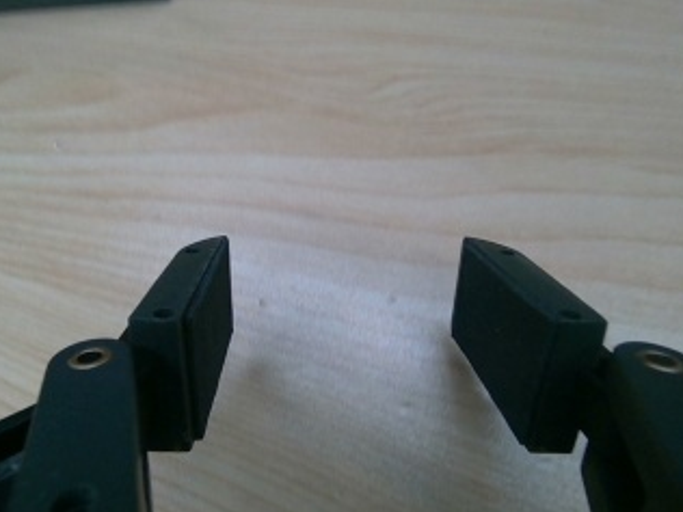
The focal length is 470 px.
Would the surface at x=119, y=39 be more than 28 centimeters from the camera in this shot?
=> nope
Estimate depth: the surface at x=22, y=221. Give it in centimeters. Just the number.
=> 14.3
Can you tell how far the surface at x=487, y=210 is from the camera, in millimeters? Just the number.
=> 138
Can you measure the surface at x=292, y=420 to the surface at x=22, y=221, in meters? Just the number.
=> 0.109
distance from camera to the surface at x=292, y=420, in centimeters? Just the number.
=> 10.9
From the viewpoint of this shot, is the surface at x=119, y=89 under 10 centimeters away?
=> nope
